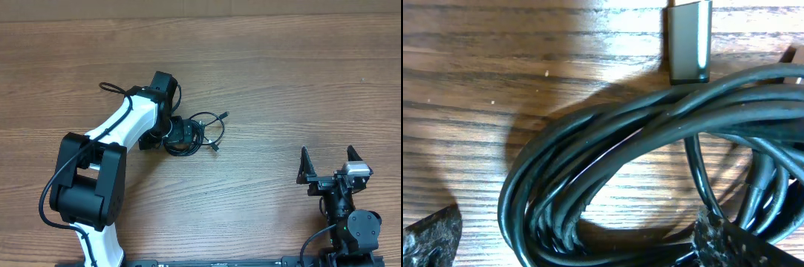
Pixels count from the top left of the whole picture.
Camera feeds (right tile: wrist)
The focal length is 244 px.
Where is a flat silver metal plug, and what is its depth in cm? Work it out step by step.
Location: (689, 41)
Opposite edges: (668, 42), (710, 42)
Span in the image = 710 - 668 = 42 px
Real span ≈ 1.2 cm
Distance from the camera = focal length · real span / span in the image = 244 · 1.2 / 42 = 7.0 cm
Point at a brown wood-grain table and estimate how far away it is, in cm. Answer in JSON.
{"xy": [429, 89], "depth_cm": 7.2}
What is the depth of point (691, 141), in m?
0.09
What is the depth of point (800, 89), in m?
0.06
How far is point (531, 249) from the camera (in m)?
0.09
